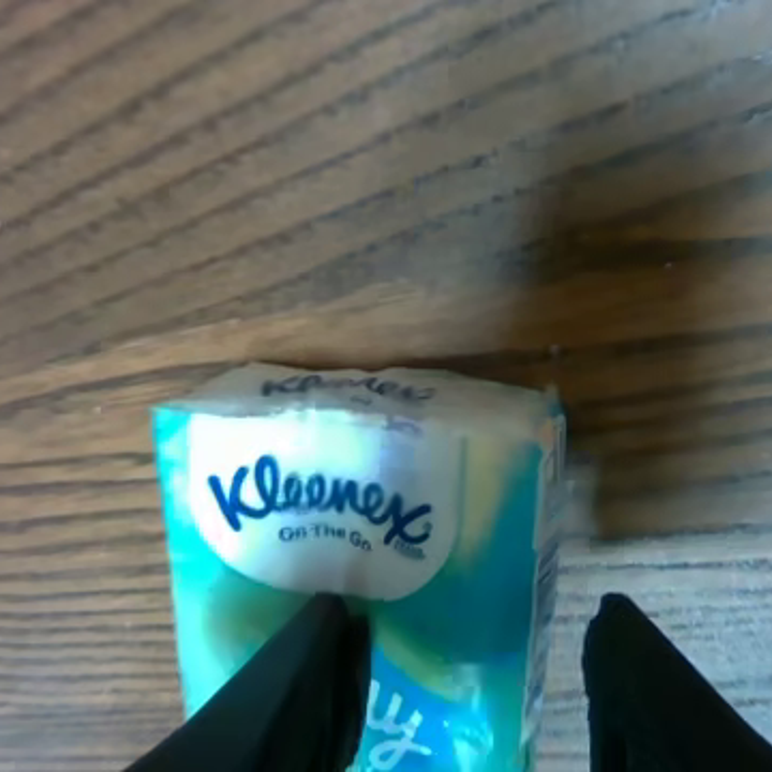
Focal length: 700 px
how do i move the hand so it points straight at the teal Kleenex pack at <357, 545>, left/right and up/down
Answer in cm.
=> Left 1.1 centimetres, up 1.6 centimetres
